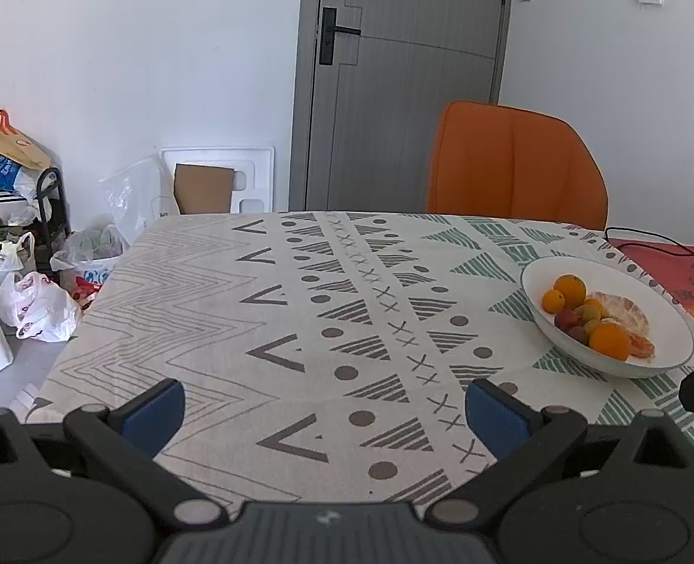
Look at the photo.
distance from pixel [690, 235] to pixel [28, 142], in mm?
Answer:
~2276 mm
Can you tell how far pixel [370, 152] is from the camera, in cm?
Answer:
Depth: 178.2 cm.
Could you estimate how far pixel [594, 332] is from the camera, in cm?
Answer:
I'd say 35.1 cm.
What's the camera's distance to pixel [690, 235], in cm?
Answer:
87.1 cm or so.
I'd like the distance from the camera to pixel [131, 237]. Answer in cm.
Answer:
I'd say 149.9 cm.
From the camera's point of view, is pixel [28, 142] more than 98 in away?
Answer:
No
